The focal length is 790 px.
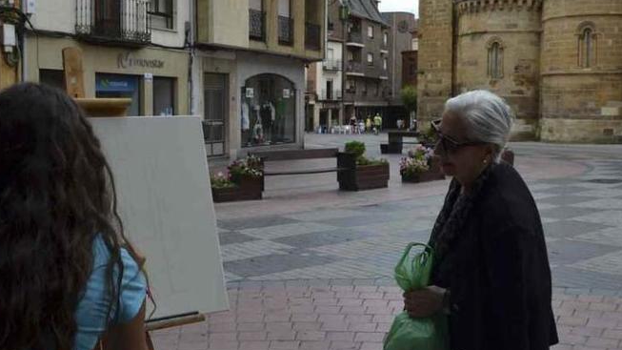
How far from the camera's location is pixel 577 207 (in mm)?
12969

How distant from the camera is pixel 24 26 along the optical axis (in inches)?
660

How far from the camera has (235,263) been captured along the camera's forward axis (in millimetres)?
8469

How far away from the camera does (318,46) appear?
95.5 ft

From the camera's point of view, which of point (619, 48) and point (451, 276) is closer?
point (451, 276)

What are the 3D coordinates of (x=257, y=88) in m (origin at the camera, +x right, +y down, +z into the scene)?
(-1.87, -3.05, 27.76)

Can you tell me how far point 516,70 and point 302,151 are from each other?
83.2ft

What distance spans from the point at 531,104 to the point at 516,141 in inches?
86.6

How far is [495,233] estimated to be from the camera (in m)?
2.43

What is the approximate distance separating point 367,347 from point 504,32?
34871 millimetres

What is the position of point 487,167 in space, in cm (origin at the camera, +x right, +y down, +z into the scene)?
(59, -3, 264)

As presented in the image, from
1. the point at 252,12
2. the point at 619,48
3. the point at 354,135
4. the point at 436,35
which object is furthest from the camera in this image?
the point at 354,135

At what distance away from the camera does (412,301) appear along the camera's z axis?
265 cm

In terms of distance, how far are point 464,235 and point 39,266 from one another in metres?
1.41

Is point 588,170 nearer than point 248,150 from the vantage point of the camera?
Yes

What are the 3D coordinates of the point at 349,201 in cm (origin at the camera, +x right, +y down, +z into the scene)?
(67, 47, 1384)

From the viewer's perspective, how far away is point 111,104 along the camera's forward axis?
11.7ft

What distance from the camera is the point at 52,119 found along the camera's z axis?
1.73m

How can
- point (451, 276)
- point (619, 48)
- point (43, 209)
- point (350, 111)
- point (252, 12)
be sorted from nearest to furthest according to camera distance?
1. point (43, 209)
2. point (451, 276)
3. point (252, 12)
4. point (619, 48)
5. point (350, 111)

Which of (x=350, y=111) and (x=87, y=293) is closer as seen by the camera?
(x=87, y=293)

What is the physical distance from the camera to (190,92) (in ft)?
75.1

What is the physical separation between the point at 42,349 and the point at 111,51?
19046 millimetres

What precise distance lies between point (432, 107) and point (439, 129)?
135 ft
